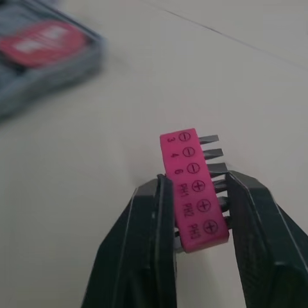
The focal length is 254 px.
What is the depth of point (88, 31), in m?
0.214
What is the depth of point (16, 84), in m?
0.169
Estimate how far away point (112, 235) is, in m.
0.065
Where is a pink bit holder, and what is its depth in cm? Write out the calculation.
Position in the image: (190, 192)
Edge pixels: (177, 131), (207, 247)
Span in pixels = sqrt((207 - 177)^2 + (247 - 131)^2) = 120 px
Real span: about 4.7 cm
Distance from the camera = focal length * real span / span in pixels = 254 * 4.7 / 120 = 9.9 cm
